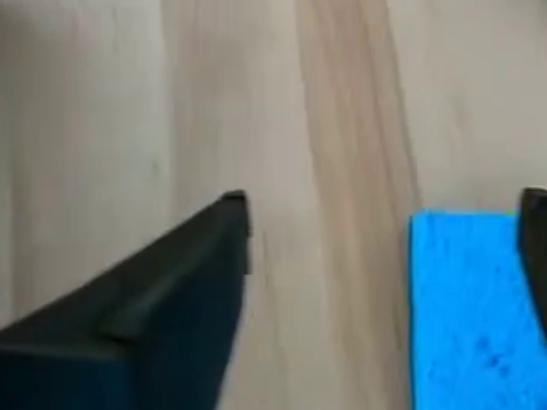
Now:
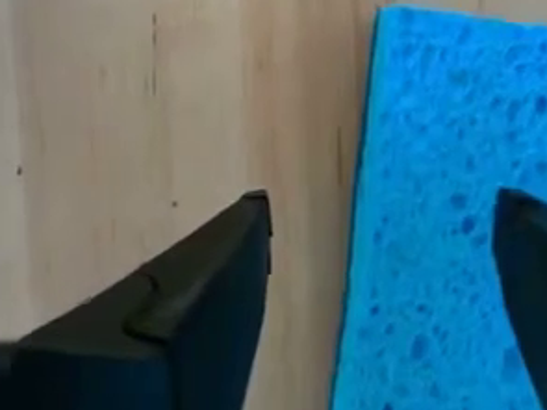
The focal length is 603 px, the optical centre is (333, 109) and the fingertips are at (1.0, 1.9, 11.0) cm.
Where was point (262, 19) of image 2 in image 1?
[334, 229]
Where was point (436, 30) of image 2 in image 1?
[452, 225]
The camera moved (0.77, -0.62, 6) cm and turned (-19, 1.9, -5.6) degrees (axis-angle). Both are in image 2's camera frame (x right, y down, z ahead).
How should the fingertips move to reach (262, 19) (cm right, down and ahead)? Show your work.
Same point in image 1: (334, 229)
Lens distortion: small
Corrected for the turn = (334, 229) rotated by (19, -1.9, 5.6) degrees = (312, 26)
Parallax in x = 312 − 262 = 50 px
Pixels from centre = 312 − 333 = -21 px
Depth = (focal length × move right − pixels from centre × move ahead) ÷ parallax = (603 × 0.77 − (-21) × 6) ÷ 50 = (464.31 − (-126)) ÷ 50 = 590.31 ÷ 50 = 11.8 cm
Right of the camera = (x − centre x) × depth ÷ focal length = (262 − 333) × 11.8 ÷ 603 = -1.4 cm
Down from the camera = (y − centre y) × depth ÷ focal length = (19 − 109) × 11.8 ÷ 603 = -1.8 cm
From the fingertips = (right, down, depth) − fingertips = (-1.4, -1.8, 11.8) − (1.0, 1.9, 11.0) = (-2.4, -3.7, 0.8) cm
If I closed now, would that point be between the fingertips? no
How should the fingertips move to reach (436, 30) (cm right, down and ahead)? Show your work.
Same point in image 1: (452, 225)
Lens distortion: small
Corrected for the turn = (452, 225) rotated by (19, -1.9, 5.6) degrees = (428, 33)
Parallax in x = 428 − 436 = -8 px, too small to triangulate
Depth ≈ 11.0 cm
Right of the camera = (x − centre x) × depth ÷ focal length = (436 − 333) × 11.0 ÷ 603 = 1.9 cm
Down from the camera = (y − centre y) × depth ÷ focal length = (30 − 109) × 11.0 ÷ 603 = -1.4 cm
From the fingertips = (right, down, depth) − fingertips = (1.9, -1.4, 11.0) − (1.0, 1.9, 11.0) = (0.9, -3.3, 0.0) cm
If I closed now, would that point be between the fingertips? no
